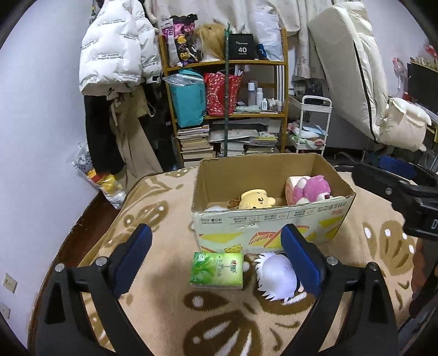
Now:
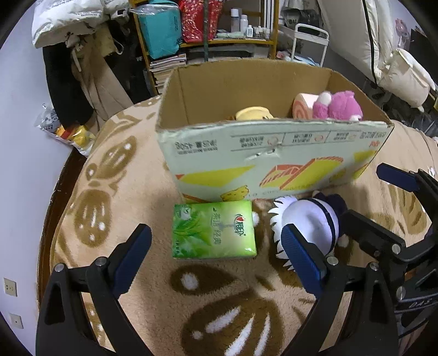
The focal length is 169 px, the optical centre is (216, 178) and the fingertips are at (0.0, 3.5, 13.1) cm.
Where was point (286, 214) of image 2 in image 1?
[265, 263]
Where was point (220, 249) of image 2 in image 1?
[220, 279]
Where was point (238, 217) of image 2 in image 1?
[233, 262]
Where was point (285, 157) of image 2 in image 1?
[262, 228]
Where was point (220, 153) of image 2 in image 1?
[223, 225]
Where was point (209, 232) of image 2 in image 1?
[214, 269]
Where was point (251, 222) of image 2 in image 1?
[241, 265]
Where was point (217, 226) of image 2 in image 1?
[220, 266]
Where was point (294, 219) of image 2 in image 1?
[270, 266]
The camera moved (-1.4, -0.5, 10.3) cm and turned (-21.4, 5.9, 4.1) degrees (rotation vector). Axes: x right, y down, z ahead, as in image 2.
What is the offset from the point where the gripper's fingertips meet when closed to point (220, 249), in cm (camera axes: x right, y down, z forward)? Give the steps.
Match in image 1: (220, 279)
Lens distortion: too large to triangulate
Estimated depth ~ 13.3 cm
Right of the camera ~ 0.3 cm
Down from the camera ~ 5.9 cm
From the fingertips = (right, down, depth) - fingertips = (0.3, 5.9, 13.3) - (0.0, 3.5, 13.1) = (0.3, 2.4, 0.2) cm
Between the fingers? no
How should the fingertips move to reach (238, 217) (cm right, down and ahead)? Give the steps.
Match in image 1: (233, 262)
Lens distortion: too large to triangulate
Estimated depth ~ 14.6 cm
Right of the camera = (x - centre x) * depth / focal length = (238 - 216) * 14.6 / 169 = 1.9 cm
Down from the camera = (y - centre y) * depth / focal length = (217 - 178) * 14.6 / 169 = 3.4 cm
From the fingertips = (right, down, depth) - fingertips = (1.9, 3.4, 14.6) - (0.0, 3.5, 13.1) = (1.9, -0.1, 1.5) cm
Between the fingers? maybe
